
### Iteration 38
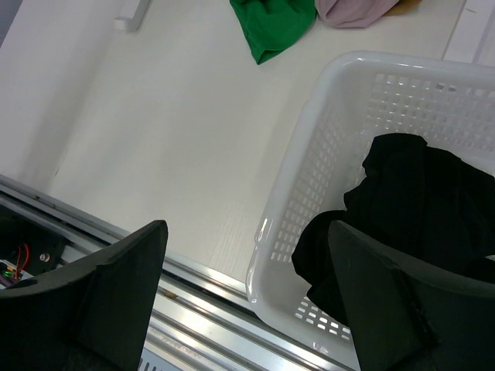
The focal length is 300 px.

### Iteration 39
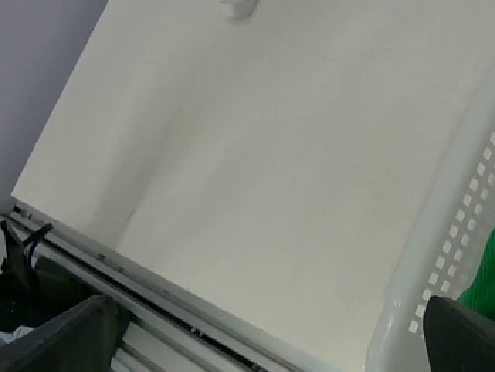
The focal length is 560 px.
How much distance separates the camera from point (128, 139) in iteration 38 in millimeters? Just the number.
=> 472

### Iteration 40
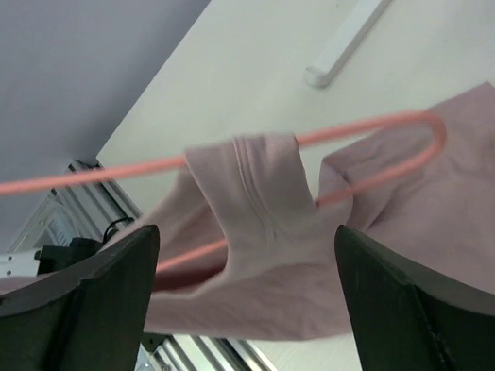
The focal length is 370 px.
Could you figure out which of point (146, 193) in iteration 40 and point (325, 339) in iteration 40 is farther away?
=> point (146, 193) in iteration 40
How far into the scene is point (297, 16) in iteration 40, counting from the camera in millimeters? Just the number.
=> 562
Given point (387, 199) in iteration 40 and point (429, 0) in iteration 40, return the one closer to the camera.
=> point (387, 199) in iteration 40
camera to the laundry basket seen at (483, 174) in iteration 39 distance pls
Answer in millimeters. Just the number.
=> 330
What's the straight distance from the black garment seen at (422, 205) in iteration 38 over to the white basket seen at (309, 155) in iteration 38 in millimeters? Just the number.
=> 106
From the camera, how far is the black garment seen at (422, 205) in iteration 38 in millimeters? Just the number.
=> 233
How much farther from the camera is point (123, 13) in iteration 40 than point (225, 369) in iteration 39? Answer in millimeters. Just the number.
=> 143
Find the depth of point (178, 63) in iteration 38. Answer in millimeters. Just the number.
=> 474
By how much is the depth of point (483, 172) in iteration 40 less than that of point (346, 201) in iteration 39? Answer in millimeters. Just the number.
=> 113
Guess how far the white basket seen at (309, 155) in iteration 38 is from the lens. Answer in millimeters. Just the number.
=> 292
